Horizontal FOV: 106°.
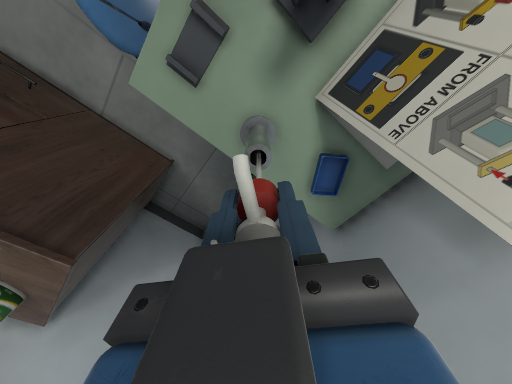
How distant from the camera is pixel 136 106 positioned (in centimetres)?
104.4

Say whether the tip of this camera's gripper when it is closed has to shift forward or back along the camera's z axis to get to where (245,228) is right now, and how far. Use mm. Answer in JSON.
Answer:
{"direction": "back", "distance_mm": 50}

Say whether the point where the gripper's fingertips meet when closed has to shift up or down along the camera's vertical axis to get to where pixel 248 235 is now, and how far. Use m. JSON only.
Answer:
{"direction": "down", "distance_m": 0.019}

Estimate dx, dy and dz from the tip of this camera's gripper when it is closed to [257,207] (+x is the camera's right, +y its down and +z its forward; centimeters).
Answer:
(-0.2, 0.2, -5.4)

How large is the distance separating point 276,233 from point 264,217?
0.037ft

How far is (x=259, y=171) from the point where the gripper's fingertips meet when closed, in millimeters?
43

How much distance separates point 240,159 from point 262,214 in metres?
0.048

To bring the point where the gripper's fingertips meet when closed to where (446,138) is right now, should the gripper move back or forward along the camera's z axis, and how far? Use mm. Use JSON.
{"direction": "forward", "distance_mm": 20}

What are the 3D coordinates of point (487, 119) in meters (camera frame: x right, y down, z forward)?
(0.196, -0.061, 0.162)

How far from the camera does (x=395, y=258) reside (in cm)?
31.5

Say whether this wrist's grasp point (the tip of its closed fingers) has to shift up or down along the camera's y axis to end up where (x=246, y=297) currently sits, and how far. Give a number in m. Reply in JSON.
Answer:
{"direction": "down", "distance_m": 0.016}

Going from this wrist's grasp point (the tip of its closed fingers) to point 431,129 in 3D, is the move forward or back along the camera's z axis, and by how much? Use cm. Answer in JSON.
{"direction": "forward", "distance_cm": 2.9}

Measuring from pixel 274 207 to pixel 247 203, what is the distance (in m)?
0.040

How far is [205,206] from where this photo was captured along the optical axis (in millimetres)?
1385

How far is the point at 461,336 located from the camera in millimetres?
217

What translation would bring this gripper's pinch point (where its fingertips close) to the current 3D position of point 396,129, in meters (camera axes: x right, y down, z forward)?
(0.149, -0.074, 0.049)

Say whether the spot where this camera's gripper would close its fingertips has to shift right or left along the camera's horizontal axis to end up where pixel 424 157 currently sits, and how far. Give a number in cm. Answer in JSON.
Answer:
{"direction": "right", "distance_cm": 16.0}

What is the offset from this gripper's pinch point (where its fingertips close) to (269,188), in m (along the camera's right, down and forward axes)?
(0.007, -0.009, -0.019)

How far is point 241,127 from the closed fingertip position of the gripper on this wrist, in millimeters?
194

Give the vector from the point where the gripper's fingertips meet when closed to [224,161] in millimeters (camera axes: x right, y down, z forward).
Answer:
(-201, -198, 1046)
